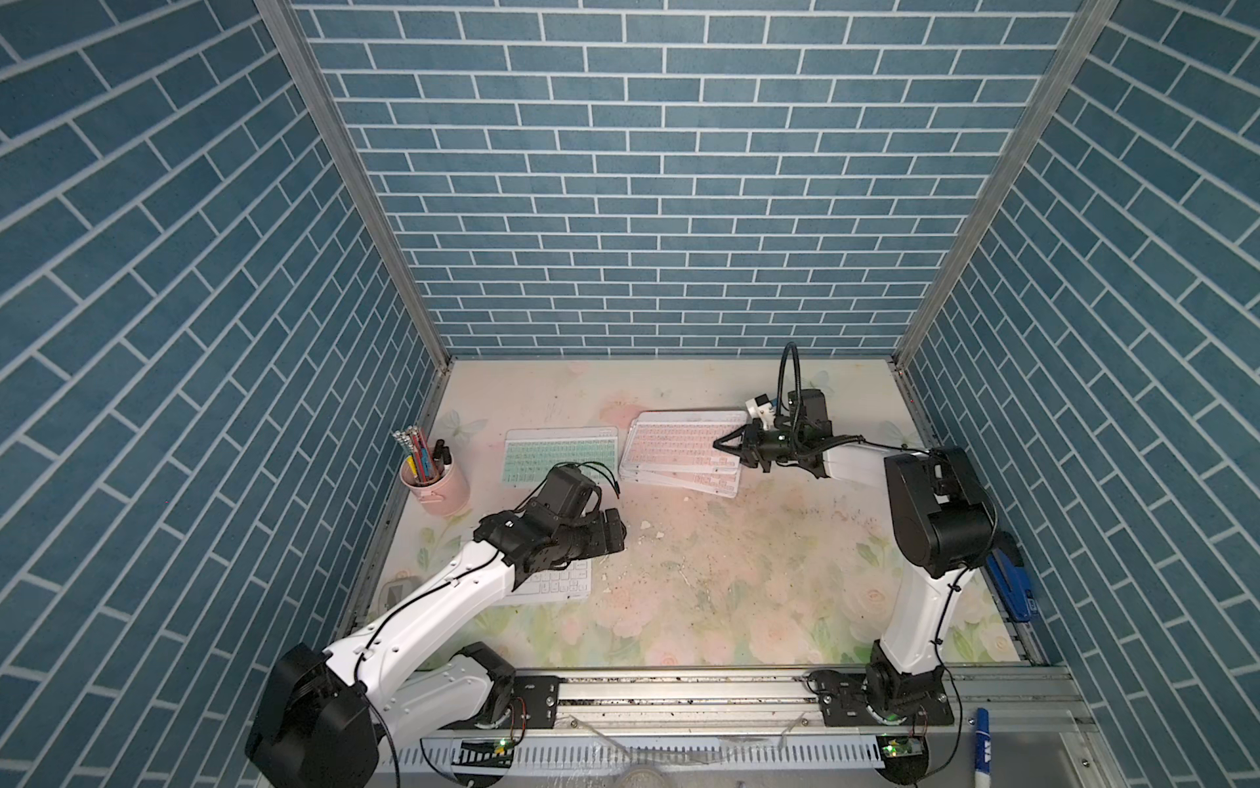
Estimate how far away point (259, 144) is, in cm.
69.3
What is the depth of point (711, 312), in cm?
116.5
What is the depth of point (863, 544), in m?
0.93
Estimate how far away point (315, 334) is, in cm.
80.7
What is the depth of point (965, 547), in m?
0.53
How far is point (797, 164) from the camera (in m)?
0.90
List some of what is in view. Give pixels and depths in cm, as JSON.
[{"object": "pink pen cup", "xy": [449, 495], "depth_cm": 90.7}, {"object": "aluminium front rail", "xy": [774, 703], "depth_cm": 76.6}, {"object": "blue stapler", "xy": [1009, 580], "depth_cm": 88.7}, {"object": "coloured pens bundle", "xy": [426, 463], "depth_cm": 88.6}]
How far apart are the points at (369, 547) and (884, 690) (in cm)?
94.0
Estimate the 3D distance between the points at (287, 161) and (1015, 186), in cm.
124.8
